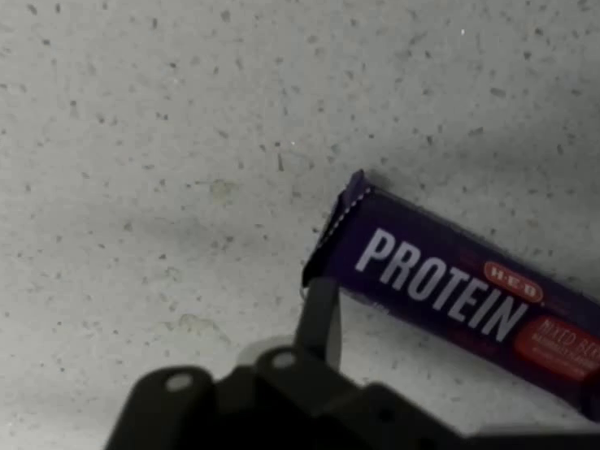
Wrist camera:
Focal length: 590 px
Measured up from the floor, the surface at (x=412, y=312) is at 1.7 centimetres.
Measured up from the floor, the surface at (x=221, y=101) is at 0.0 centimetres.
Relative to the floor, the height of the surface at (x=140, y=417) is 11.5 centimetres.
